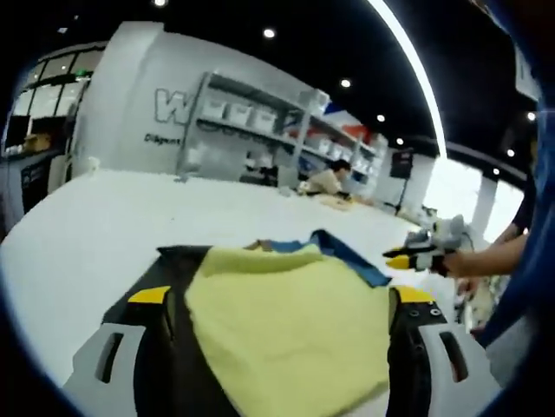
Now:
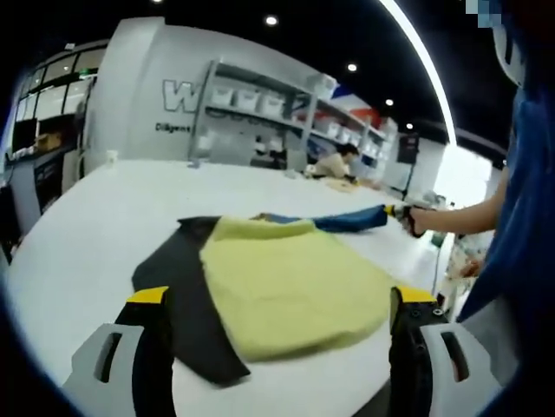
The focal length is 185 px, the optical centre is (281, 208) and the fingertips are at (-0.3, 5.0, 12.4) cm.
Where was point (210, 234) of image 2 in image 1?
[197, 270]
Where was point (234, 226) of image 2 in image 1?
[227, 258]
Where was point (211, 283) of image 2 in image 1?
[202, 340]
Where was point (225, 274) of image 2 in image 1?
[219, 323]
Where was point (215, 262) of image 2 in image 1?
[206, 307]
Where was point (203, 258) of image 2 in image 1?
[190, 303]
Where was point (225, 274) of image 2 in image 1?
[220, 325]
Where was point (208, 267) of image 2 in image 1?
[197, 315]
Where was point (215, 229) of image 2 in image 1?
[204, 263]
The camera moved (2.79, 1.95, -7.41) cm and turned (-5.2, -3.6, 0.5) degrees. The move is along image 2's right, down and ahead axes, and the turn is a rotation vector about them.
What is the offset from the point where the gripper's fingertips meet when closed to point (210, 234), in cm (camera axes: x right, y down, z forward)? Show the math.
Match in image 1: (197, 270)
Lens distortion: too large to triangulate
Depth by eye ≈ 35.1 cm
Right of the camera ≈ -14.4 cm
Down from the camera ≈ 5.4 cm
Offset = (right, down, depth) − fingertips = (-14.4, 5.4, 35.1) − (-0.3, 5.0, 12.4) = (-14.1, 0.4, 22.7) cm
Would closing now pinch that exact spot? no
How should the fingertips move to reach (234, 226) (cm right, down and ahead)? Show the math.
Match in image 1: (227, 258)
Lens distortion: too large to triangulate
Depth by eye ≈ 37.3 cm
Right of the camera ≈ -9.7 cm
Down from the camera ≈ 3.8 cm
Offset = (right, down, depth) − fingertips = (-9.7, 3.8, 37.3) − (-0.3, 5.0, 12.4) = (-9.4, -1.2, 24.9) cm
Would closing now pinch that exact spot? no
